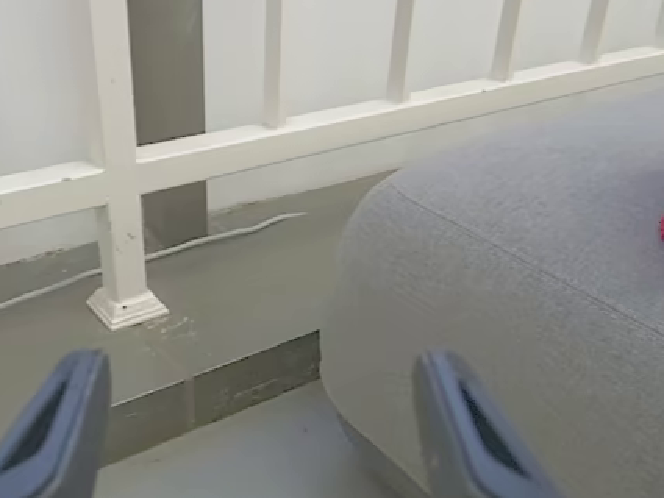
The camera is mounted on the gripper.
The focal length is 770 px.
1. What's the straight distance from pixel (x=83, y=319) over to pixel (x=130, y=238) (cm)? Number only.
11.5
2. How far apart, point to point, are pixel (x=569, y=88) and pixel (x=550, y=228) (cm)? Number only.
70.6
3. Work out how far pixel (x=83, y=319) is from the camera's viewpoint. Report lengths in cm. Number only.
83.6
4. Say the depth of pixel (x=272, y=10). Report lengths in cm. Number only.
82.6
5. Pixel (x=130, y=238) is how far from the camera (cm)? Number only.
80.5
6. Which of the two, pixel (x=550, y=228) or pixel (x=167, y=114), is further from the camera?
pixel (x=167, y=114)
7. Could you check if pixel (x=569, y=88) is closer to the camera than 50cm?
No
8. What depth does the camera see pixel (x=333, y=120) at (cm)? Number only.
92.9
